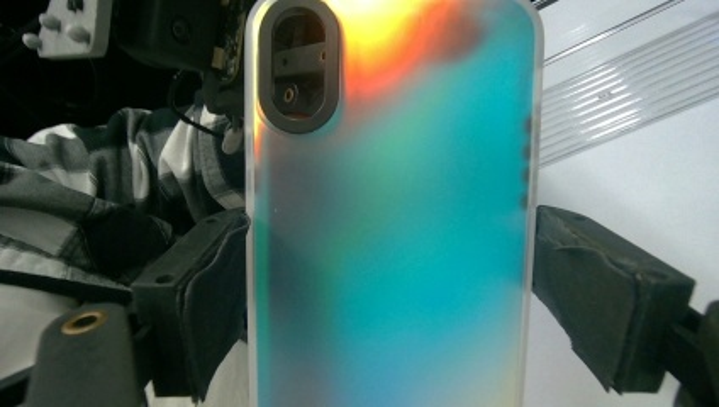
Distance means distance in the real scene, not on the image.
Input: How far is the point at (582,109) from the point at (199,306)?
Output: 29.8 cm
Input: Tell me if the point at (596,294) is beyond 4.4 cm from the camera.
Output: Yes
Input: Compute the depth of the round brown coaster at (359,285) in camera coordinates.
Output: I'd need a view that shows the round brown coaster, and this one doesn't.
